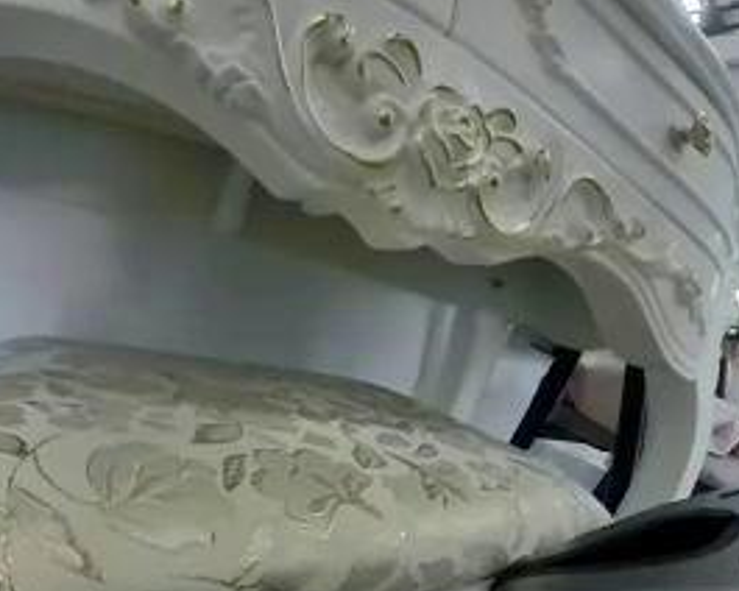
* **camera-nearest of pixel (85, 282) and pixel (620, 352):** Pixel (620, 352).
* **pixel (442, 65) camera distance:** 167mm.
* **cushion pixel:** (202, 478)
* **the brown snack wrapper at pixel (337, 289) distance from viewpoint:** Not in the image.
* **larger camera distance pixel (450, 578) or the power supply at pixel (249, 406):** No power supply in view.
